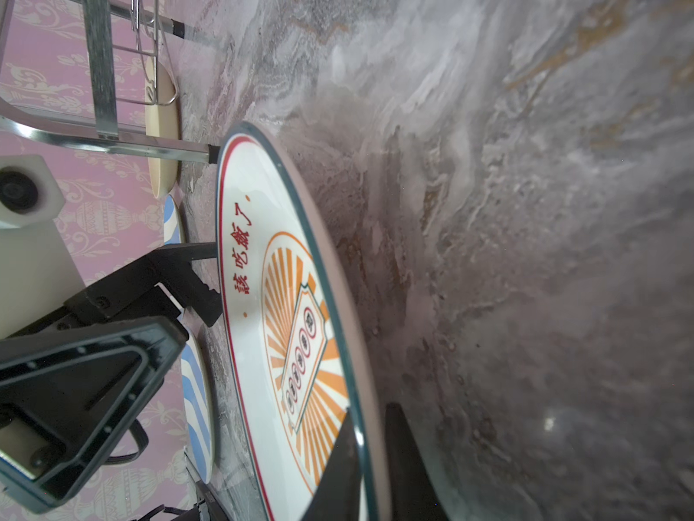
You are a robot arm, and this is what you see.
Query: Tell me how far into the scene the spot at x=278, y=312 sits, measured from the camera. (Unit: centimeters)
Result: 16.8 cm.
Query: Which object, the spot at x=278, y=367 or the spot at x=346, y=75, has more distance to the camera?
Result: The spot at x=278, y=367.
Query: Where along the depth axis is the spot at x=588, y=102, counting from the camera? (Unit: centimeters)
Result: 5.7 cm.
